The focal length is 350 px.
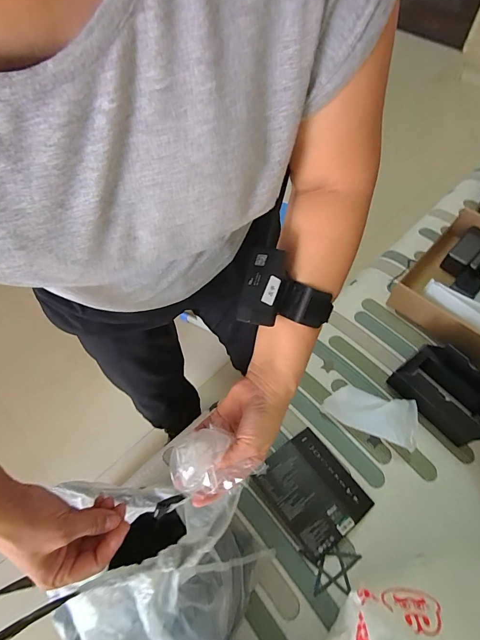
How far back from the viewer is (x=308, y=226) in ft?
1.08

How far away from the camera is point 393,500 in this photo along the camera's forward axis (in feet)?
2.09

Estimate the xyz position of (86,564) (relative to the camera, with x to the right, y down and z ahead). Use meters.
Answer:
(-0.135, 0.214, 0.302)

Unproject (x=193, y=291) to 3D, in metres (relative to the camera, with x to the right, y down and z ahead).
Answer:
(-0.056, -0.033, 0.427)

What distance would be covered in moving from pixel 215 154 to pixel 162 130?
0.03 meters

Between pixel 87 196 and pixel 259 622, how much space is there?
26.62 inches

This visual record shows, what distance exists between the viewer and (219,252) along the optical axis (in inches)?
15.86

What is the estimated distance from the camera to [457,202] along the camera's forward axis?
105.8 centimetres

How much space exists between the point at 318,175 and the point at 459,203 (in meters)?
0.98

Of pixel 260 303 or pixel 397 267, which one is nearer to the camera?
pixel 260 303

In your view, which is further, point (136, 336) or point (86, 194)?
point (136, 336)

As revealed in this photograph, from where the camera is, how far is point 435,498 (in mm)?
637

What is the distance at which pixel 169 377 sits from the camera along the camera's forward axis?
2.434 ft

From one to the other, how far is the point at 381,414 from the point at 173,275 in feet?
1.71

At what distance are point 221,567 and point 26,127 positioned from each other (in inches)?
22.20

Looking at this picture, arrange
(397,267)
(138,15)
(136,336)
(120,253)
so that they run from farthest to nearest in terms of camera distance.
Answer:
(397,267)
(136,336)
(120,253)
(138,15)

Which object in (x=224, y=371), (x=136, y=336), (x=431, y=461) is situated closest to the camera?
(x=136, y=336)

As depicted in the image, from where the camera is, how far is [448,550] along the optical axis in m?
0.55

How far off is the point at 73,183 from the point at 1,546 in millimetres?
288

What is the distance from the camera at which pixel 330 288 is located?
33.8 cm

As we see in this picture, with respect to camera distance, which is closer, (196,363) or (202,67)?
(202,67)

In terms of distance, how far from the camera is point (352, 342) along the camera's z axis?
839 millimetres

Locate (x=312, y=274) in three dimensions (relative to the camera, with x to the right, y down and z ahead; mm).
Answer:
(68, -43, 336)
